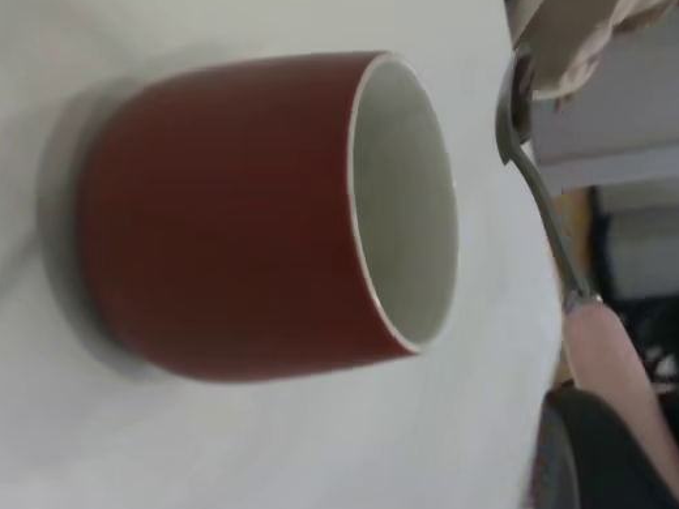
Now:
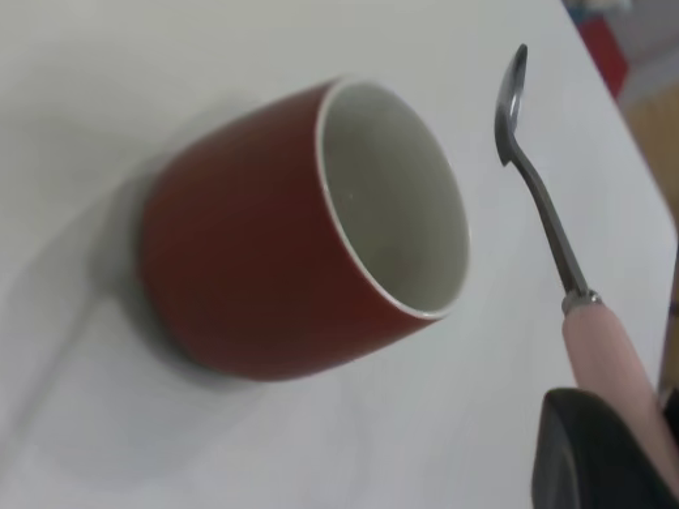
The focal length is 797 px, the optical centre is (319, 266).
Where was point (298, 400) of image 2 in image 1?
[213, 405]
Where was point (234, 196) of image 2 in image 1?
[227, 150]
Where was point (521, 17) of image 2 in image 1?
[495, 62]
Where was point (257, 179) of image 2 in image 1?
[263, 137]
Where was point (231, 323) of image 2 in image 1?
[182, 301]
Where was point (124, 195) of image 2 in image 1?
[77, 115]
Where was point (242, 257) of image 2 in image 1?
[219, 226]
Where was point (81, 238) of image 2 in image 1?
[15, 151]
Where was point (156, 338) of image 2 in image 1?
[74, 297]
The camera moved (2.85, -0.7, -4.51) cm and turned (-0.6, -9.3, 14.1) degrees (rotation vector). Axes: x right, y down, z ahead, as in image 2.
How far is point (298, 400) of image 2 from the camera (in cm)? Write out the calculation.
Same point in image 1: (213, 405)
Lens distortion: small
With the camera's turn undone = (213, 405) rotated by (0.6, 9.3, -14.1) degrees = (377, 402)
Shift in x = 377 - 298 = 79 px
Pixels from centre = 377 - 319 = 58 px
Depth = (focal length × move right - pixels from centre × move ahead) / shift = (797 × 2.85 - 58 × (-4.51)) / 79 = (2271.45 - (-261.58)) / 79 = 2533.03 / 79 = 32.1 cm
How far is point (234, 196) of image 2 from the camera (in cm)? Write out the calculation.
Same point in image 1: (227, 150)
Lens distortion: small
With the camera's turn undone = (227, 150) rotated by (0.6, 9.3, -14.1) degrees = (329, 152)
Shift in x = 329 - 234 = 95 px
Pixels from centre = 329 - 319 = 10 px
Depth = (focal length × move right - pixels from centre × move ahead) / shift = (797 × 2.85 - 10 × (-4.51)) / 95 = (2271.45 - (-45.1)) / 95 = 2316.55 / 95 = 24.4 cm
